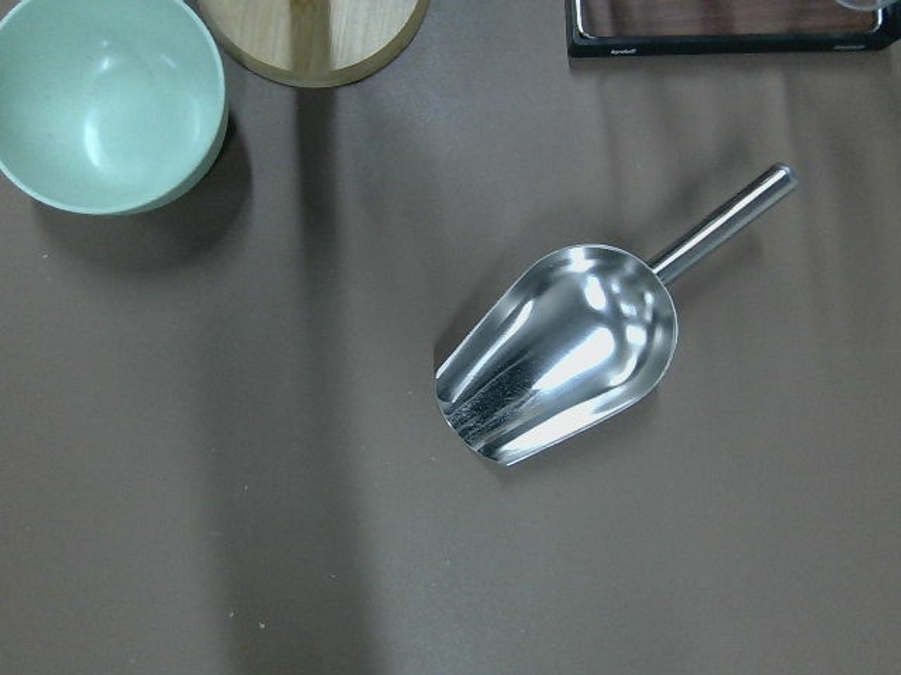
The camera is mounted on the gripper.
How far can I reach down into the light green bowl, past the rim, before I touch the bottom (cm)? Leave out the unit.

4.8

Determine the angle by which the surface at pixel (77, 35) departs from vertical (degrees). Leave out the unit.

26

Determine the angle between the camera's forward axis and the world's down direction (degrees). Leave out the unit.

3

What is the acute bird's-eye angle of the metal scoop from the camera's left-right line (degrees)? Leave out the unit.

45

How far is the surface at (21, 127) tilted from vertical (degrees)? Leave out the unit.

32

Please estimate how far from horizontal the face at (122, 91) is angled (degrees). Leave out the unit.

9

